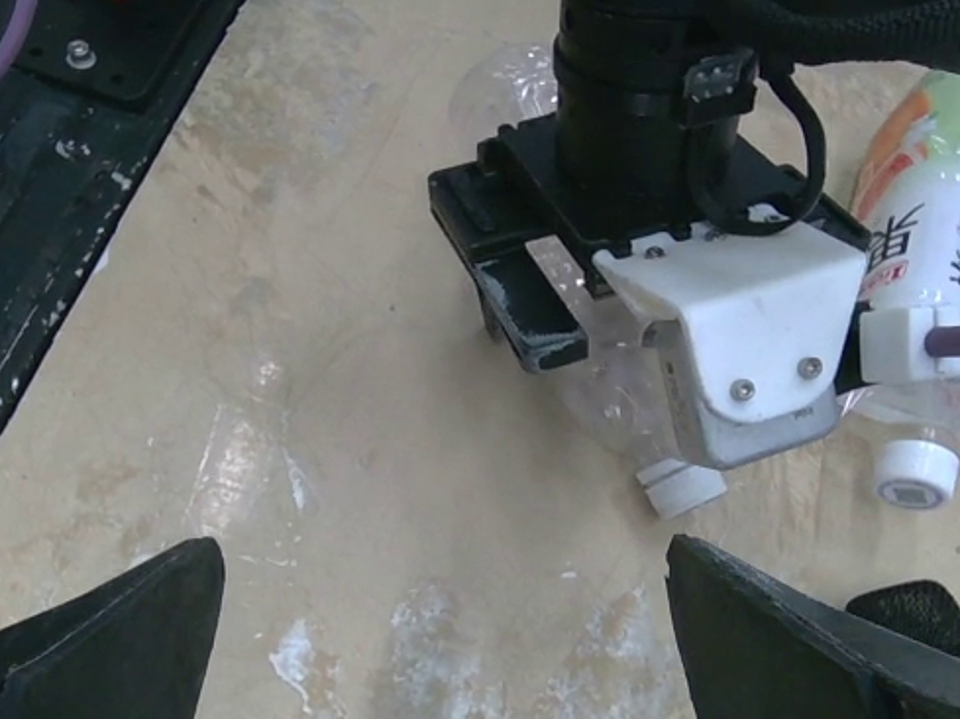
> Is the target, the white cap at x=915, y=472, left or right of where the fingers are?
right
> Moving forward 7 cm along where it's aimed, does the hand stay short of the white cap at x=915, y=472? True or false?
True
